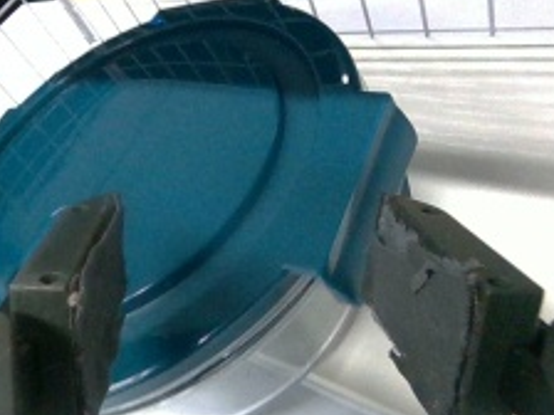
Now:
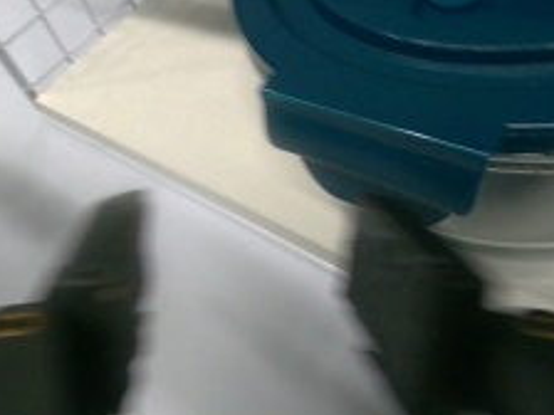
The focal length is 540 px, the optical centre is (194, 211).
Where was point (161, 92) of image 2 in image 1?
hidden
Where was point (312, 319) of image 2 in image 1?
hidden
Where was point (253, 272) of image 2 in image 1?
hidden
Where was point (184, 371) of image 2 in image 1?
hidden
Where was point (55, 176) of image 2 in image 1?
out of view
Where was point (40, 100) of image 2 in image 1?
out of view
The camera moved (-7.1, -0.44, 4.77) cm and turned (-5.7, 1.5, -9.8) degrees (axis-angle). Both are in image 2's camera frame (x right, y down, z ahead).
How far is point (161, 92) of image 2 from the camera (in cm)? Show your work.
In image 1: hidden, so can't triangulate
Estimated depth ≈ 24.4 cm
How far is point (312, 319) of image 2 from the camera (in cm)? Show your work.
In image 1: hidden, so can't triangulate
Estimated depth ≈ 17.0 cm
